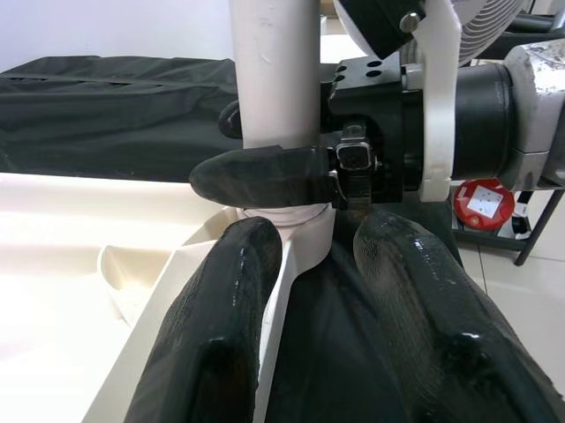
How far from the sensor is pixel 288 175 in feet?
0.437

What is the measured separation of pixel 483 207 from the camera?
42.24 inches

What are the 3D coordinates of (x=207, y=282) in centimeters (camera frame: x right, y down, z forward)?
(-1.4, 1.3, 6.5)

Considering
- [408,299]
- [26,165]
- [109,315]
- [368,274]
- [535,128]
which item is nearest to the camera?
[408,299]

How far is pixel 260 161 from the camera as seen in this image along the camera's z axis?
136 mm

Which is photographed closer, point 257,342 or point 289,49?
point 257,342

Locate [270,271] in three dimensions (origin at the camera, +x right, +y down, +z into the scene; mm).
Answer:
(-4, 16, 93)

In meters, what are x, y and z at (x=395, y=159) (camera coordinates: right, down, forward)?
(0.042, -0.020, 0.138)

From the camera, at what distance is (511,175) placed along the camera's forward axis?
136 millimetres

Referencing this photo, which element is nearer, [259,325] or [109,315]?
[259,325]

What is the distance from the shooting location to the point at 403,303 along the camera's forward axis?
2.59 inches

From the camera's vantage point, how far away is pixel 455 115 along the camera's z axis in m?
0.129

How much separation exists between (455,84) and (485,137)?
24mm

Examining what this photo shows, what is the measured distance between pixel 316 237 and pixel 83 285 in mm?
136

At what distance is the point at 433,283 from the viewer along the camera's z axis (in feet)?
0.203

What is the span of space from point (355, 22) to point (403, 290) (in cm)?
8.5

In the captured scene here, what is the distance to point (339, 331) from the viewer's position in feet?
0.618

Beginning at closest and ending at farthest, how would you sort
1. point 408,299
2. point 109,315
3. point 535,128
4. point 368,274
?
point 408,299 → point 368,274 → point 535,128 → point 109,315

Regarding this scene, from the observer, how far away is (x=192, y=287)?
0.068m

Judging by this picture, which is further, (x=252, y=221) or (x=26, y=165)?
(x=26, y=165)

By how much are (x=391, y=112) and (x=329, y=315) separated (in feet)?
0.384
